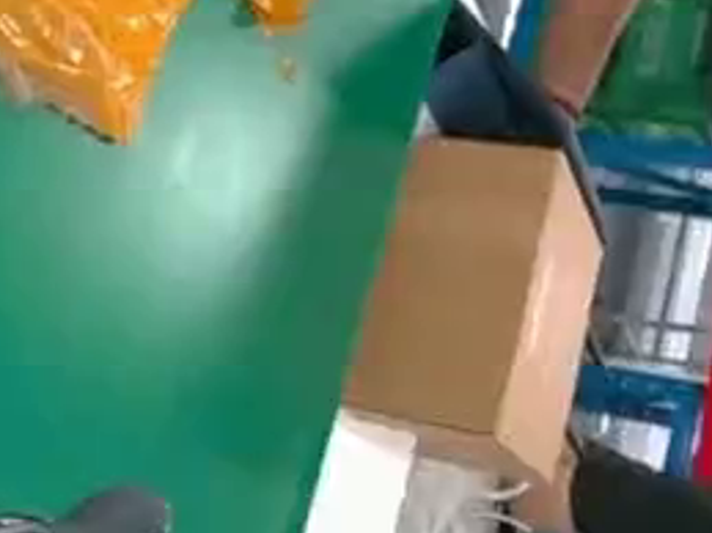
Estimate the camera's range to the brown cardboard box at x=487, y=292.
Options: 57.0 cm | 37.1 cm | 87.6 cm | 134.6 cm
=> 87.6 cm
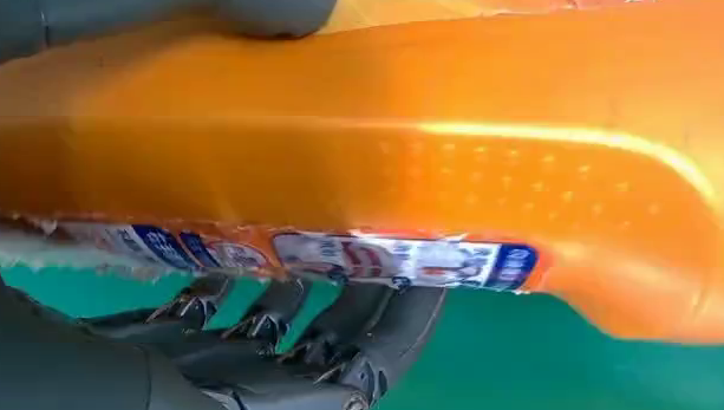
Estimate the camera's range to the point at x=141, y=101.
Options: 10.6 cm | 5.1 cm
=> 10.6 cm
